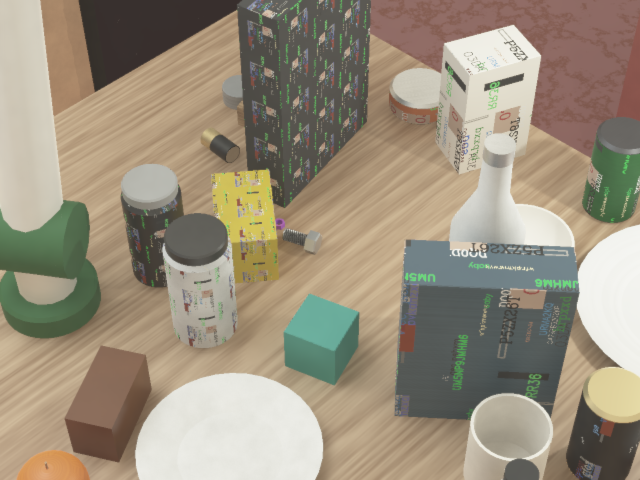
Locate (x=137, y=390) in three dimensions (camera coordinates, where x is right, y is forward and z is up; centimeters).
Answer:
(-19.2, 125.6, -15.8)

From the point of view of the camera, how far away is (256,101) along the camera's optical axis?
4.586 feet

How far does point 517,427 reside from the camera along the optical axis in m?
1.228

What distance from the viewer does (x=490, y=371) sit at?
121.3cm

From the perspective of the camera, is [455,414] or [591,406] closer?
[591,406]

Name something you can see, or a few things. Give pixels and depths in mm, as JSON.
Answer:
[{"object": "box", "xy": [485, 94], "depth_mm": 1457}]

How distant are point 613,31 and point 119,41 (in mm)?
1223

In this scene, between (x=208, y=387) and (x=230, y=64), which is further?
(x=230, y=64)

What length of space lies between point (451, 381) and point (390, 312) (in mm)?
172

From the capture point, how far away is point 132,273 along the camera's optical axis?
1.424 metres

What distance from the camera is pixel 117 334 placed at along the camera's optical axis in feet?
4.459

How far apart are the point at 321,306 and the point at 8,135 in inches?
14.80

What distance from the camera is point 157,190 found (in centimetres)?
131.4

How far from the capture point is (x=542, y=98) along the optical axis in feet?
9.134

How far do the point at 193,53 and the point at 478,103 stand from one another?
1.526ft

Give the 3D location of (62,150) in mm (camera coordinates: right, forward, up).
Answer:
(-339, 1575, 118)

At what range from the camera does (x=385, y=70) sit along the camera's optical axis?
1.690 m

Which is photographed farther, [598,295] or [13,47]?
[598,295]
